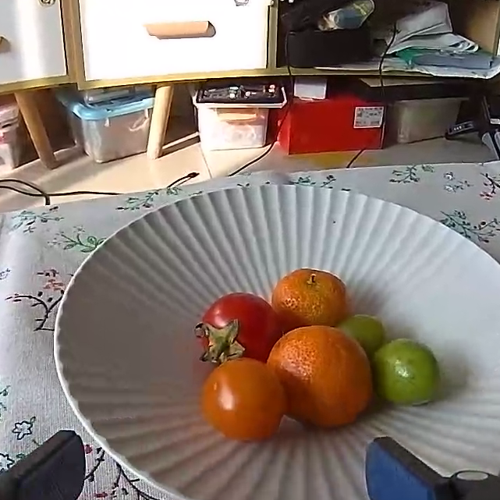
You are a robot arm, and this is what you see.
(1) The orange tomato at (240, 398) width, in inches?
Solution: About 1.2 inches
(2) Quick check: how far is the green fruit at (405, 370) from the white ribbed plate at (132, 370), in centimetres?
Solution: About 10.8 centimetres
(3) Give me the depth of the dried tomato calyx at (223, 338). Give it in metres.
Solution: About 0.237 metres
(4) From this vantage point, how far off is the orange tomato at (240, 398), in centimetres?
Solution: About 20.2 centimetres
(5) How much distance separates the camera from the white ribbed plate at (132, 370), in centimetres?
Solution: About 23.2 centimetres
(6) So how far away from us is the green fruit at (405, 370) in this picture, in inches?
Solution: About 8.6 inches
